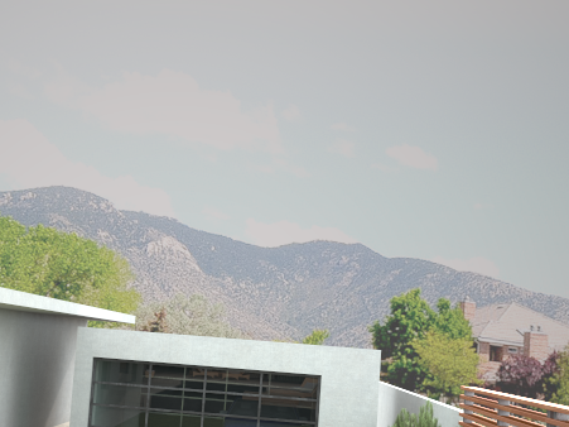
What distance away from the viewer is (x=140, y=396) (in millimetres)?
24892

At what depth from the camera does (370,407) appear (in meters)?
24.7

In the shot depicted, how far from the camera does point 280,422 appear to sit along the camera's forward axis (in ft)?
81.4

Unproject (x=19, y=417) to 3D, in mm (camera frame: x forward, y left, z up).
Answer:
(26178, 6339, -4891)

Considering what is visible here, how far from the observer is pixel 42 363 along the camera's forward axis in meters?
28.3

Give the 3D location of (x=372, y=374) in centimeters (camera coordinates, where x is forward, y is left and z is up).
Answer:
(2482, -191, -355)

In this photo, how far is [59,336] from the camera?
3037cm

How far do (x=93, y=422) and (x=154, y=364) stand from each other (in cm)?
190

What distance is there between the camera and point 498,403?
30.8ft

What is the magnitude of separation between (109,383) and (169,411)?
4.94 ft

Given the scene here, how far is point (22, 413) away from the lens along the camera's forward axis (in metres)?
26.4

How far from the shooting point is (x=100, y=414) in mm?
24825

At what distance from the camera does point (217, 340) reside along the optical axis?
24886mm

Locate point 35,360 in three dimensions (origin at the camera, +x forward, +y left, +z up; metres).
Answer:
(27.56, 6.25, -3.71)
